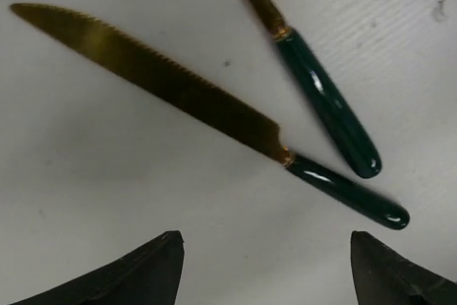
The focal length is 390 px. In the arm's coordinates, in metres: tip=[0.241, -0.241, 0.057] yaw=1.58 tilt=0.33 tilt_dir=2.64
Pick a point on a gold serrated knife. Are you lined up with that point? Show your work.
Gold serrated knife: at (85, 33)
Going straight down, the gripper lands at: (251, 179)
Gap right in the picture: about -0.056 m
Gap up in the picture: about 0.070 m
Picture right, in the arm's axes = (cos(yaw), sin(yaw)) = (cos(1.58), sin(1.58)) = (-0.009, 1.000)
Picture up, in the arm's axes = (-sin(yaw), cos(yaw)) = (-1.000, -0.009)
Move = gap right * picture right + gap up * picture up = -0.056 * (-0.009, 1.000) + 0.070 * (-1.000, -0.009) = (-0.069, -0.057) m
New position = tip + move = (0.241, -0.241) + (-0.069, -0.057) = (0.172, -0.298) m
Distance to move = sqrt((-0.069)^2 + (-0.057)^2) = 0.089 m
Lined up (within 0.02 m)? 0.089 >= 0.02, so no
